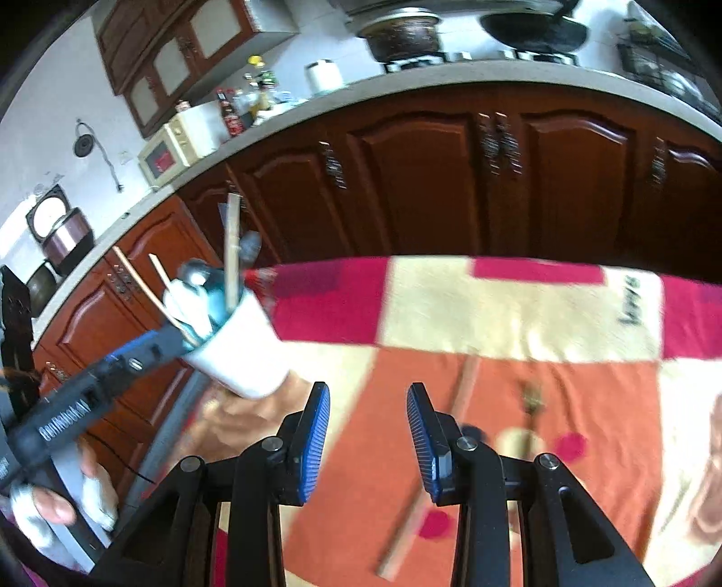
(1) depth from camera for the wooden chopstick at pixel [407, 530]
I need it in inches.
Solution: 7.0
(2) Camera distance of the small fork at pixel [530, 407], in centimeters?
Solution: 21.5
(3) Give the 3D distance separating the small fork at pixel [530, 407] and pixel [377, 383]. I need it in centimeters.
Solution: 16.0
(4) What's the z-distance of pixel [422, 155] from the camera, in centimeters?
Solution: 55.8
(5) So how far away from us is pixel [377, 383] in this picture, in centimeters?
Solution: 29.1
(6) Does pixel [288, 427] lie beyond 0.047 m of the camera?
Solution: yep
